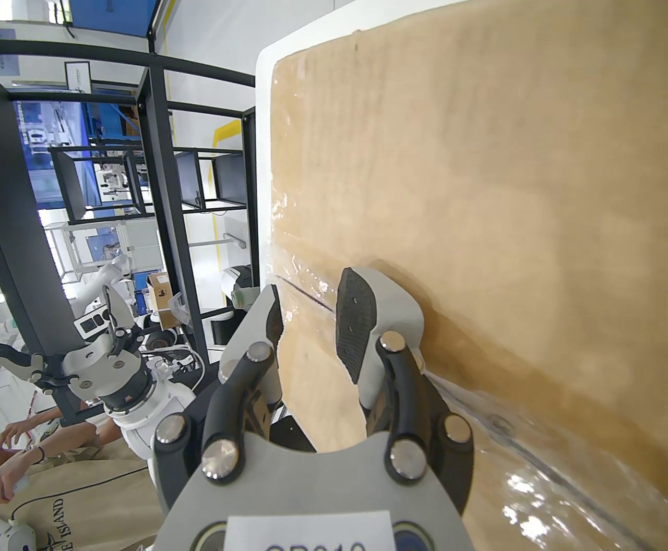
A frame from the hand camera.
what is distance of the surface at (293, 483) to the camera
=> Approximately 6 centimetres.
Which one's nearer, the surface at (131, 439) or the surface at (436, 464)?
=> The surface at (436, 464).
Tell me the distance from the camera to the surface at (194, 430).
=> Approximately 7 centimetres.
How far would I have to move to get from the surface at (383, 373) to the surface at (235, 399) in a straight line?
=> Approximately 5 centimetres.
